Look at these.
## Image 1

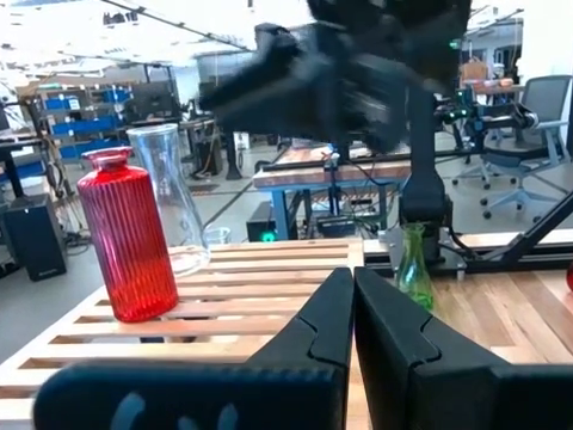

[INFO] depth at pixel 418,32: 0.3 metres
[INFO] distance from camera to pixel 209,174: 5.7 metres
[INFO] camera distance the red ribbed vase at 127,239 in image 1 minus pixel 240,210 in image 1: -3.8 metres
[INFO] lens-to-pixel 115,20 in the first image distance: 4.9 metres
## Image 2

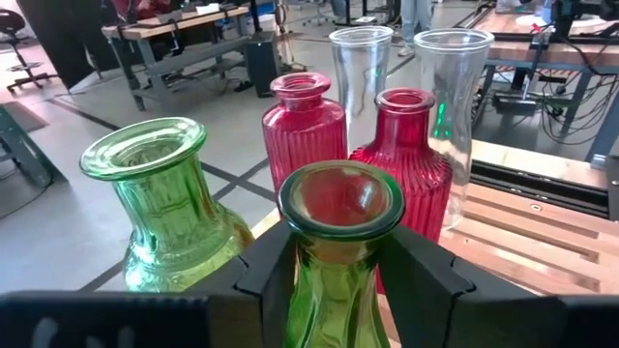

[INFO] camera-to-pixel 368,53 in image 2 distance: 0.2 metres
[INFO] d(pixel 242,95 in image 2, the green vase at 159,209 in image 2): 3.6 metres
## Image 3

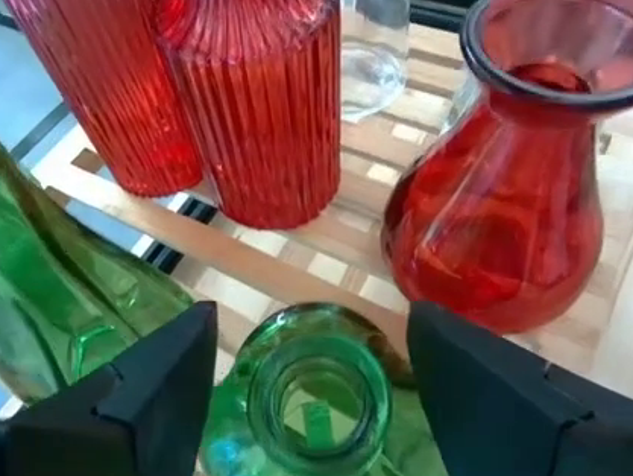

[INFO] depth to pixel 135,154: 0.2 metres
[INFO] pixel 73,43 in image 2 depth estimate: 3.9 metres
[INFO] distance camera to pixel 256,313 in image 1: 0.3 metres
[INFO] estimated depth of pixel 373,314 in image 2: 0.1 metres
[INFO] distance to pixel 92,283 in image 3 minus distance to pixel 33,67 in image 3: -1.9 metres
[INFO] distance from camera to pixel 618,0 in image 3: 0.1 metres
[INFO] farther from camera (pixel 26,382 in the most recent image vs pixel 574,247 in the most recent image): pixel 574,247 in the most recent image
